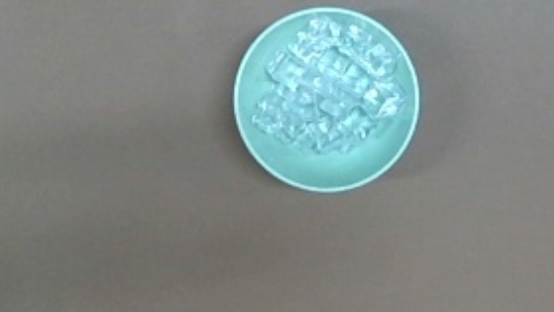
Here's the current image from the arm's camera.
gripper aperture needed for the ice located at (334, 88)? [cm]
10.1 cm
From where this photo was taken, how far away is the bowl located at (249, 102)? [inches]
22.2 in
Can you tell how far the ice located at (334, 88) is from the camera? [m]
0.576 m
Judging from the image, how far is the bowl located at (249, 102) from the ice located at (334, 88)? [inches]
2.5 in
